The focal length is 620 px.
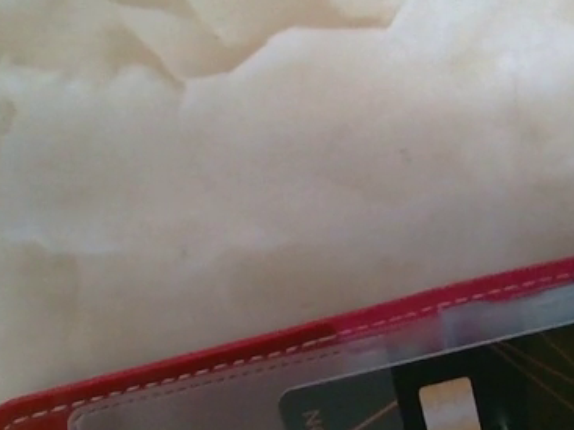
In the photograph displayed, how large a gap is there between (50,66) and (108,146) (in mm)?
15

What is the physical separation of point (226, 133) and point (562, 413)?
2.85 inches

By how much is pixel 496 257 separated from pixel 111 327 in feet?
0.22

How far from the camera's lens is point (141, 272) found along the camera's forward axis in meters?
0.10

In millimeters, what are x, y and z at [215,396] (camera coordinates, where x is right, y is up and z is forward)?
(-12, -30, 100)

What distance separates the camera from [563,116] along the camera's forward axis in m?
0.10

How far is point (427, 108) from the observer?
0.10m

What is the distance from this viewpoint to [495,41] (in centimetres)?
10.1

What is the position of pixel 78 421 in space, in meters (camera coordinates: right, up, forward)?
(-0.034, -0.034, 0.101)

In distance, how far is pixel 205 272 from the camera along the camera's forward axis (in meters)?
0.10

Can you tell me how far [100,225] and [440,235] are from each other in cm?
5.7

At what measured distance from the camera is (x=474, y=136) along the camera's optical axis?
0.10 m

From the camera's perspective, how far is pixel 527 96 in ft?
0.33

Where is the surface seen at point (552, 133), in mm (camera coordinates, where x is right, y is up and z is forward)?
(45, 14, 102)

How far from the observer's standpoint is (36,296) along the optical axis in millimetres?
106

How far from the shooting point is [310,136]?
103 mm

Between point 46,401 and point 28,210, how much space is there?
3.1 centimetres

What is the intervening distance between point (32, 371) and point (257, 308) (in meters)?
0.04
